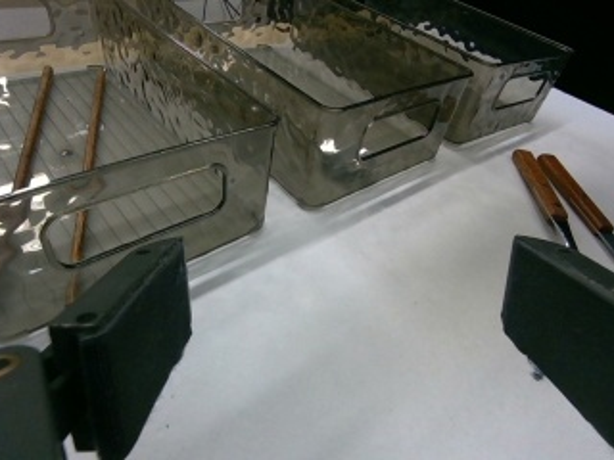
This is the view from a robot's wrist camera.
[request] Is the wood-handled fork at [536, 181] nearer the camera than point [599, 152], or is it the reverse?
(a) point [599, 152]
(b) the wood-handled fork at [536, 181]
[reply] b
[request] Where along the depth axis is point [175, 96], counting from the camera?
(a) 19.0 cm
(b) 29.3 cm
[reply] b
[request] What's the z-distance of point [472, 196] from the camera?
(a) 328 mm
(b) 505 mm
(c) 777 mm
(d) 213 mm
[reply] a
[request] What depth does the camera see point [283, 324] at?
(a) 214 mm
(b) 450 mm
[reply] a
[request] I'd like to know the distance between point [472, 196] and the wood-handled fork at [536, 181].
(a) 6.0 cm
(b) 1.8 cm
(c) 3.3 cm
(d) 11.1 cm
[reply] a
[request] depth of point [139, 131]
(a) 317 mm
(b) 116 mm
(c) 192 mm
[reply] a
